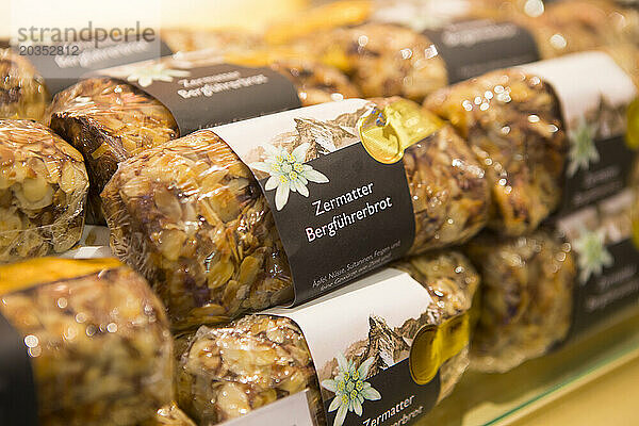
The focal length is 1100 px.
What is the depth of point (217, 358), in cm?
43.7
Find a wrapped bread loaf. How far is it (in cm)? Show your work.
Position in the image: (236, 225)
Edge pixels: (112, 238), (486, 193)
Span in the image = √((486 - 112)² + (238 - 193)²) = 377 px
Actual span ≈ 14.9 cm
Distance = focal length × actual span / span in the image = 1100 × 14.9 / 377 = 43.5 cm
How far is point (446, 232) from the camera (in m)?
0.501
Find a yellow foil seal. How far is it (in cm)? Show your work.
Position in the image: (395, 129)
Edge pixels: (362, 142), (435, 115)
Span in the image = √((435 - 362)² + (142 - 115)²) = 78 px
Actual span ≈ 3.4 cm
Distance = focal length × actual span / span in the image = 1100 × 3.4 / 78 = 47.9 cm
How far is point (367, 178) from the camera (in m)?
0.466
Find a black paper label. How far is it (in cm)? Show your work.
Position in the image: (326, 193)
Edge pixels: (277, 114), (373, 267)
Span in the image = √((373 - 277)² + (267 - 114)²) = 181 px
Actual span ≈ 7.5 cm
Distance = focal length × actual span / span in the image = 1100 × 7.5 / 181 = 45.6 cm
